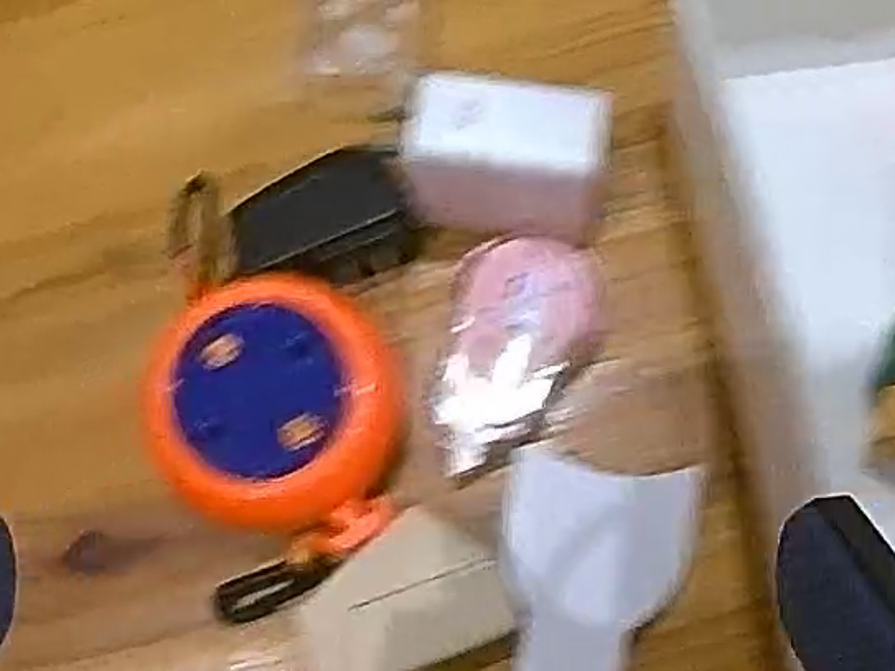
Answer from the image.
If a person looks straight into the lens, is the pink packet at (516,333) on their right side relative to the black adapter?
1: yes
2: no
2: no
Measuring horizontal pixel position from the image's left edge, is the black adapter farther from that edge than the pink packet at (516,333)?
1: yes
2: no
2: no
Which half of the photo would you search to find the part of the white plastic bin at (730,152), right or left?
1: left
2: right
2: right
